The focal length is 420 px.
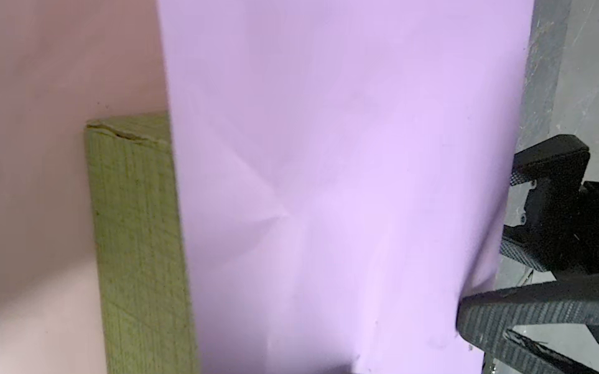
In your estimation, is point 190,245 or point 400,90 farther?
point 400,90

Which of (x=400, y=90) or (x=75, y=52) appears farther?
(x=75, y=52)

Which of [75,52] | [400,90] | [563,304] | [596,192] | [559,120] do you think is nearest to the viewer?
[400,90]

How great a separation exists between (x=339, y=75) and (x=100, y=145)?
7.2 cm

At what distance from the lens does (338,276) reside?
7.8cm

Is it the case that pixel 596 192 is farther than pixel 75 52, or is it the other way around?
pixel 596 192

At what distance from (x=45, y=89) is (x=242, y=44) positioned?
7.7cm

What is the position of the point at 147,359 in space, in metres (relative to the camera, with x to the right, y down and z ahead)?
(-0.040, 0.042, 0.110)

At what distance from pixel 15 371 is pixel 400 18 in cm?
12.5

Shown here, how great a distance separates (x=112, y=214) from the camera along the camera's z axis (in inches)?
4.25

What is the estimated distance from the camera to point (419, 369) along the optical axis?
5.06 inches

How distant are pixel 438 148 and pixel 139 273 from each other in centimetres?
7.8

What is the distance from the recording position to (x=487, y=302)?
145 mm

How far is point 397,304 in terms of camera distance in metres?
0.102

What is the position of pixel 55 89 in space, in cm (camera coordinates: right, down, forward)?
(-6.2, -2.3, 10.3)

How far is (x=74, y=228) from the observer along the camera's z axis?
0.115 metres

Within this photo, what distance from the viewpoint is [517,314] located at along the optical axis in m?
0.143

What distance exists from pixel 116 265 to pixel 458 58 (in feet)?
0.325

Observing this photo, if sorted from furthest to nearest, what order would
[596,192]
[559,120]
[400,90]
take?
[559,120] > [596,192] > [400,90]

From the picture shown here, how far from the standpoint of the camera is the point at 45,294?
112mm

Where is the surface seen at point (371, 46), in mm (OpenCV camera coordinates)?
(11, -21, 65)

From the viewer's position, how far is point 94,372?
129mm

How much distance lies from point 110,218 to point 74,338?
0.129ft
